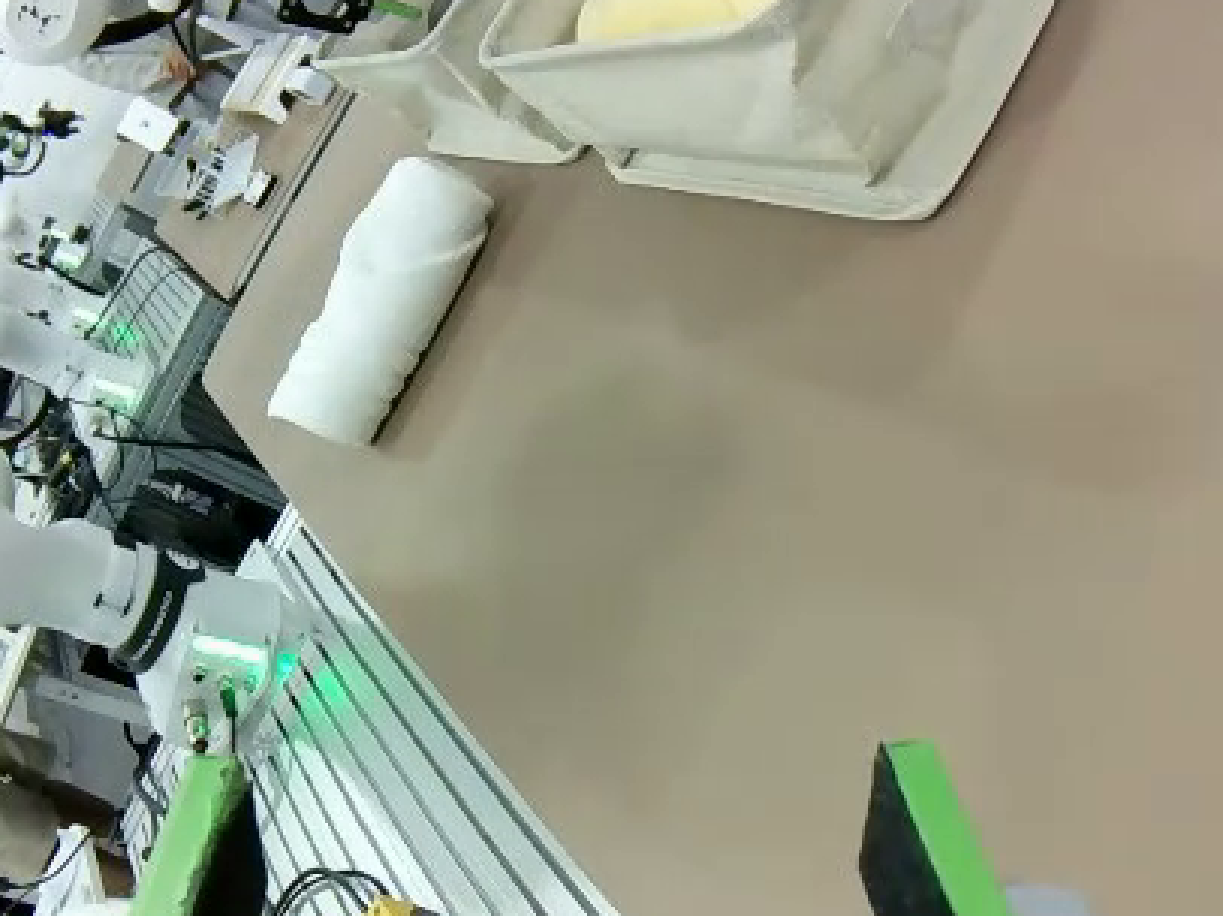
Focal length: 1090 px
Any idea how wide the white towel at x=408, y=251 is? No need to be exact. 8 centimeters
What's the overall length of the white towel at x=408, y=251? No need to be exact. 21 centimeters
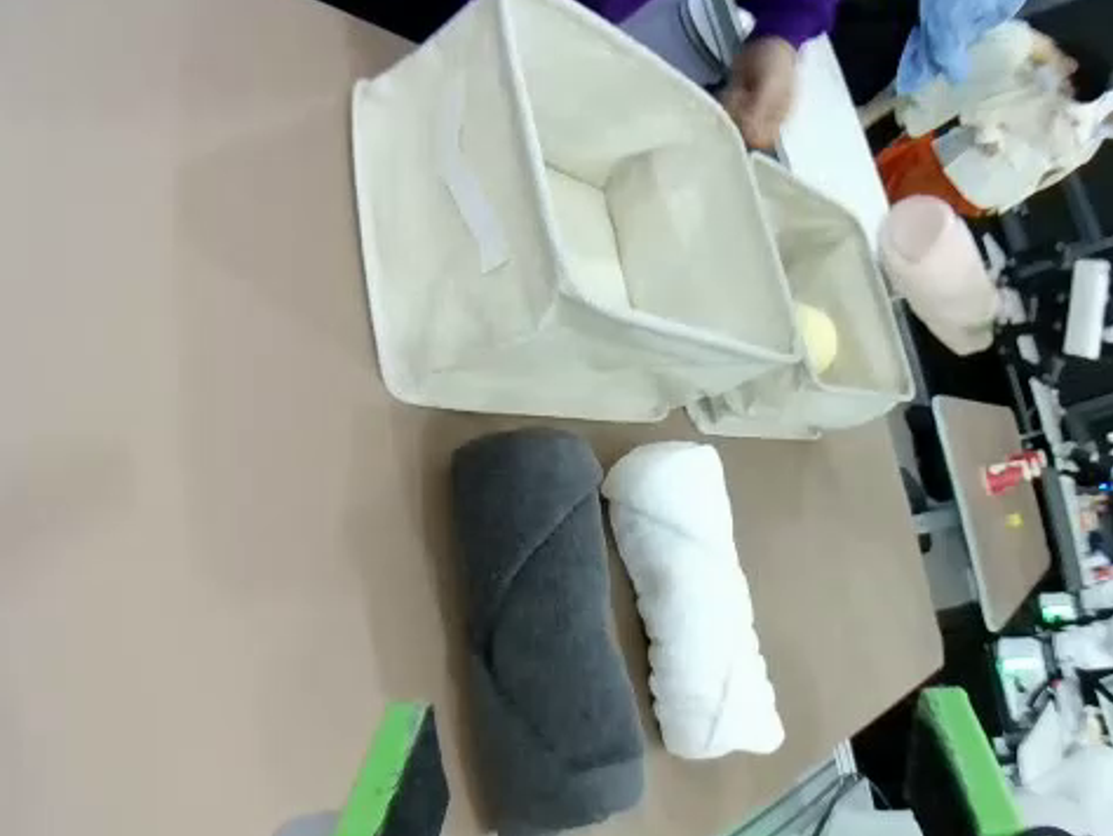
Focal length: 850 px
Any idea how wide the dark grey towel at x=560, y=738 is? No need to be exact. 7 centimeters
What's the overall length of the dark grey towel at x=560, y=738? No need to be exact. 20 centimeters
